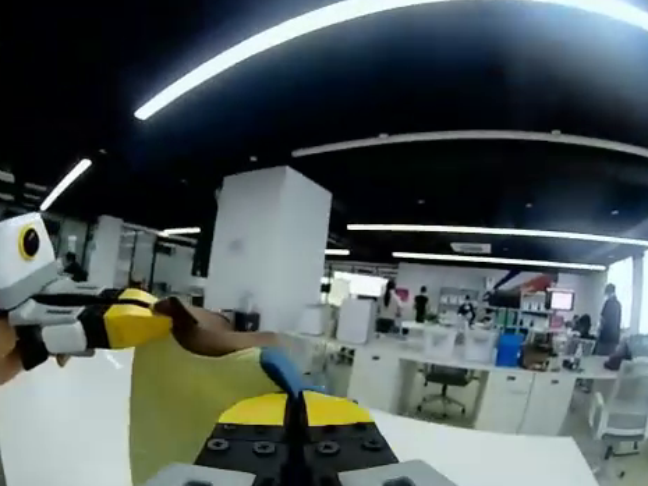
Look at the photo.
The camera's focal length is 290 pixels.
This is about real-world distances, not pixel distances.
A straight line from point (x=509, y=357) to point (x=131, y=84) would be 4.13 m long.
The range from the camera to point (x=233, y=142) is 3.23 m.
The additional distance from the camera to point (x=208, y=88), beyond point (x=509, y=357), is 0.41 m.
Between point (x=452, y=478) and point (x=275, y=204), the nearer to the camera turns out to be point (x=452, y=478).
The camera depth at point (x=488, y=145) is 2.64 m.
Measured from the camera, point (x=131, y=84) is 2.08 m away.
